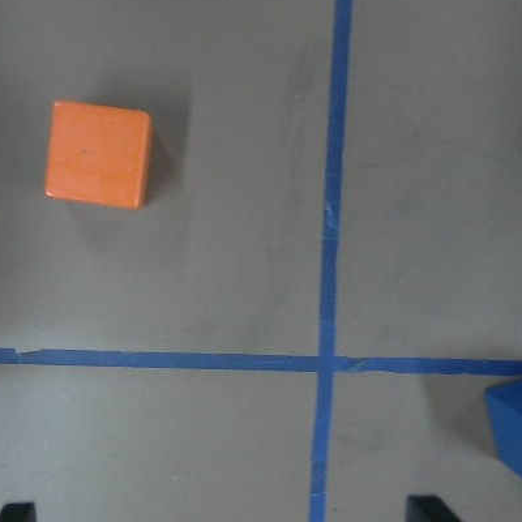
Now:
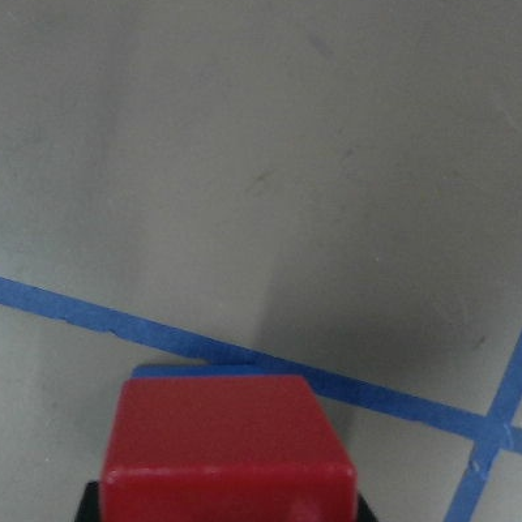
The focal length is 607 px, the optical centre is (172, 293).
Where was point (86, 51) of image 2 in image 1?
[421, 218]
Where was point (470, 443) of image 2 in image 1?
out of view
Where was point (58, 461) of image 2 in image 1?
[448, 458]
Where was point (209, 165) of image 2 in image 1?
[503, 262]
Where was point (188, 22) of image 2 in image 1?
[475, 188]
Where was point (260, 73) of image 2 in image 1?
[521, 205]
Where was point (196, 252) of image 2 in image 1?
[506, 312]
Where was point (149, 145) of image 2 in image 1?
[466, 260]
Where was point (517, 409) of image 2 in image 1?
out of view
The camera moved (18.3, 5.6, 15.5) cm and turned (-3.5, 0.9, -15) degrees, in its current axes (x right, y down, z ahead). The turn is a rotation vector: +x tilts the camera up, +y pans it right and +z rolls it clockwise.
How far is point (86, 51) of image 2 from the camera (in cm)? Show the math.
In image 1: (421, 218)
Lens distortion: small
With the camera's turn undone = (421, 218) rotated by (3.5, -0.9, 15) degrees = (427, 247)
Parallax in x = 427 - 86 = 341 px
Pixels from centre = 427 - 172 = 255 px
Depth = (focal length * move right - pixels from centre * move ahead) / parallax = (607 * 18.3 - 255 * 15.5) / 341 = (11108.1 - 3952.5) / 341 = 7155.6 / 341 = 21.0 cm
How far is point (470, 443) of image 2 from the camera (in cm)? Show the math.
In image 1: out of view, so can't triangulate
Estimated depth ~ 23.2 cm
